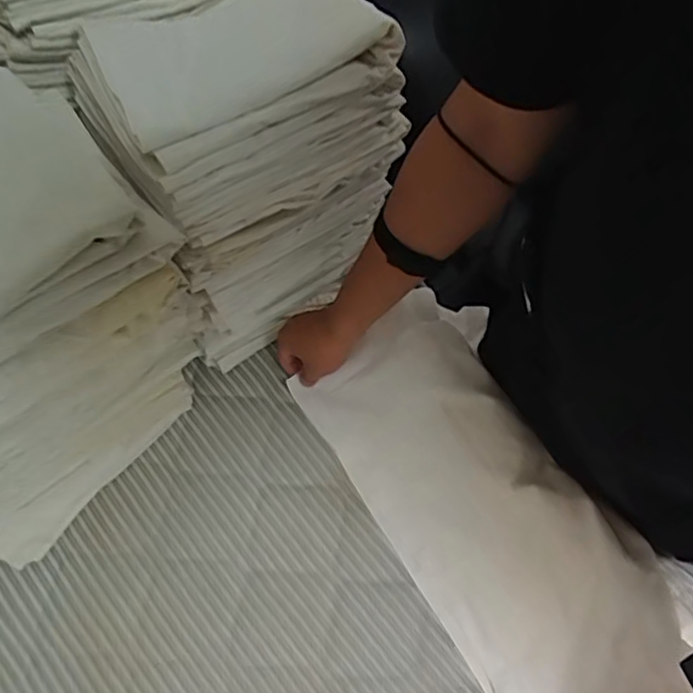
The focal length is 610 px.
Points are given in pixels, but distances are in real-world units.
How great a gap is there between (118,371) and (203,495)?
0.195 m

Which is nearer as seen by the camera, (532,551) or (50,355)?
(50,355)

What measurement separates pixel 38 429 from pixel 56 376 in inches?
3.08

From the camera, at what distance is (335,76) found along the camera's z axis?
0.582 meters

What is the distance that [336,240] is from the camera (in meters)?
0.772

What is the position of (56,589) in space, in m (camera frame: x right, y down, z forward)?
(-0.313, 0.265, 0.652)

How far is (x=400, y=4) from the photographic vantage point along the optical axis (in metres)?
1.090

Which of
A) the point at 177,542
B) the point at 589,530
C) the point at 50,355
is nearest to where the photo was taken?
the point at 50,355

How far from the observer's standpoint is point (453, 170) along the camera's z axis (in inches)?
21.38

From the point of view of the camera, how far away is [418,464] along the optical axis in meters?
0.697

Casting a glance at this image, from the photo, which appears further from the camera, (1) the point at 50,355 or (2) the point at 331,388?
(2) the point at 331,388

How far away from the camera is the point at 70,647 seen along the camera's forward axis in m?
0.634

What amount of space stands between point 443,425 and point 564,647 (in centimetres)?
26.8

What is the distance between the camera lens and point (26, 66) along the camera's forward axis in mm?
612

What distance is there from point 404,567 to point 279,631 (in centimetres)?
15.8

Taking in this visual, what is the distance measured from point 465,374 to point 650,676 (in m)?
0.357

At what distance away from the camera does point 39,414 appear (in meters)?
0.555

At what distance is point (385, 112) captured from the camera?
646mm

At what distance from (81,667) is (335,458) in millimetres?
352

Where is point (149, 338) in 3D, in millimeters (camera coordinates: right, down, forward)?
(-188, -5, 600)

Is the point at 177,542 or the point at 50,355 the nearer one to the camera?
the point at 50,355

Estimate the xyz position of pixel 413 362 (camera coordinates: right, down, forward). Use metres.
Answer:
(0.079, 0.021, 0.713)

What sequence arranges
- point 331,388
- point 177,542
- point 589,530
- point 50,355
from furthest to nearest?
point 331,388 → point 177,542 → point 589,530 → point 50,355
